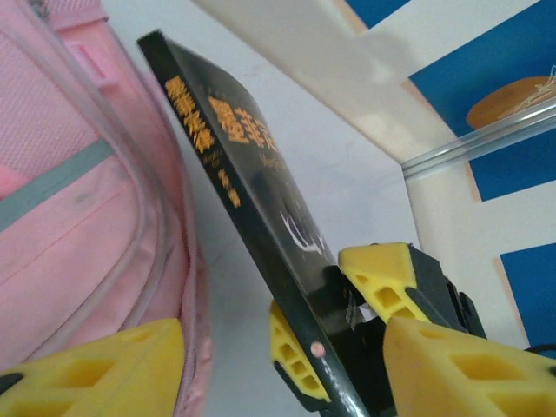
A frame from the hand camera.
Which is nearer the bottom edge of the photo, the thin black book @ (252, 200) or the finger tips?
the finger tips
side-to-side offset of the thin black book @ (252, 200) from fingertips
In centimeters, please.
left 1.5
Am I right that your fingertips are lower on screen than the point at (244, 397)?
no
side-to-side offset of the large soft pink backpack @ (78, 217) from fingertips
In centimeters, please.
left 10.3
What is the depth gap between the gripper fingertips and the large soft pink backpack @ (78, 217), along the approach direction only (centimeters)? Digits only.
8.0
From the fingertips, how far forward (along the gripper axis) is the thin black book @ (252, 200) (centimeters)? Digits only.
7.5
